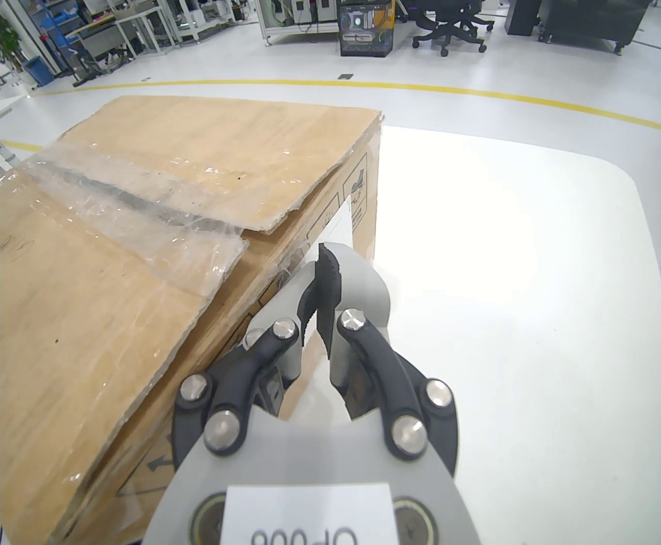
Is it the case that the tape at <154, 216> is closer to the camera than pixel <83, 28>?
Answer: yep
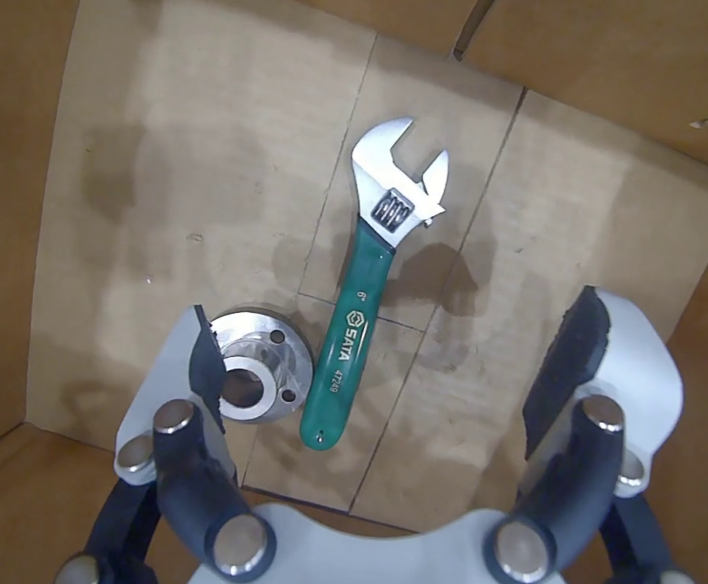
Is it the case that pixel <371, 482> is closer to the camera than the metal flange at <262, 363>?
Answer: nope
